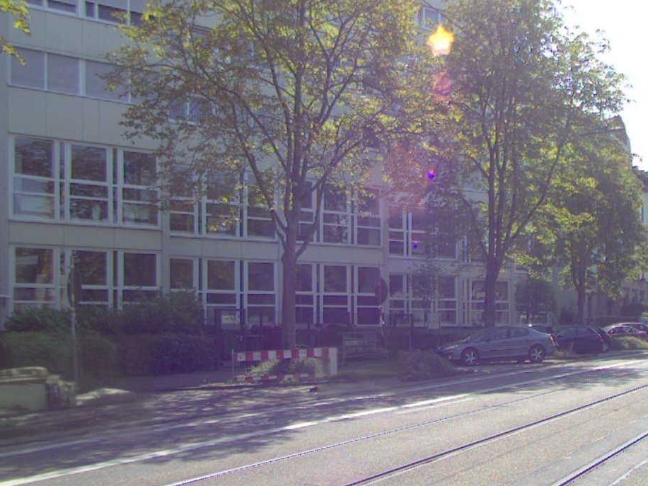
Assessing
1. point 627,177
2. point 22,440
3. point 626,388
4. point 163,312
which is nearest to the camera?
point 22,440

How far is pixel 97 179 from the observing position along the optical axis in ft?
89.4

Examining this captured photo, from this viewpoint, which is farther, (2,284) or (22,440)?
(2,284)

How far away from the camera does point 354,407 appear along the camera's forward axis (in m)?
11.3

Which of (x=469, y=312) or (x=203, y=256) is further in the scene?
(x=469, y=312)

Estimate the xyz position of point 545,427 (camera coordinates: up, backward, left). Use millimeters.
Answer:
(-2315, -8716, -2898)

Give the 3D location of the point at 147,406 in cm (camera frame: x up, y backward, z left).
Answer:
(-272, -1221, 303)

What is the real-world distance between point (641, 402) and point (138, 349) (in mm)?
13704

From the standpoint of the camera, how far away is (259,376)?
58.2 feet

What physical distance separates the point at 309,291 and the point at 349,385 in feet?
55.6

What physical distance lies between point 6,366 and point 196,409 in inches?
115

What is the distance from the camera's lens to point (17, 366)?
432 inches

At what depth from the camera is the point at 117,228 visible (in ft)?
89.3

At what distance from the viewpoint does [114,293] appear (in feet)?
88.7

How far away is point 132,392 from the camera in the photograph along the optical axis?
49.6 feet

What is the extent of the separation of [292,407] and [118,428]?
3.01m

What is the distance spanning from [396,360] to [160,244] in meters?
12.7

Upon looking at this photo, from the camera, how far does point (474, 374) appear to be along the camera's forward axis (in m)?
18.3

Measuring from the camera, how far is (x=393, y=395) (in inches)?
512

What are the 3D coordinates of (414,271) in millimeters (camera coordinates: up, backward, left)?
(-1439, -36426, -4779)

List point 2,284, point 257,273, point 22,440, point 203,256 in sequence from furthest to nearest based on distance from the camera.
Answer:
point 257,273, point 203,256, point 2,284, point 22,440

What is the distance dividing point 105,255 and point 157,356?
311 inches

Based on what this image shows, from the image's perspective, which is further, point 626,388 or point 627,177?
point 627,177
